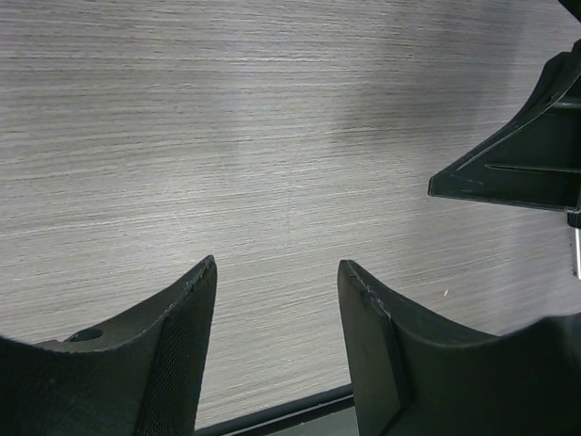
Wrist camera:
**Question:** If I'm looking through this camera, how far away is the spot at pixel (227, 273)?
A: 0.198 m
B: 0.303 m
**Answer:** B

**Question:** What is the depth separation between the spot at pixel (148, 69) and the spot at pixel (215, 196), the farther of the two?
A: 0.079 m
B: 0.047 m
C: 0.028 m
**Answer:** B

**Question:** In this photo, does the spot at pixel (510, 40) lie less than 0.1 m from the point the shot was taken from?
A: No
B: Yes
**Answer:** A

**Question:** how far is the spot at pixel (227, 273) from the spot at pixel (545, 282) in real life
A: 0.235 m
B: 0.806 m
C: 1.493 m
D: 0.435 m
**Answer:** D

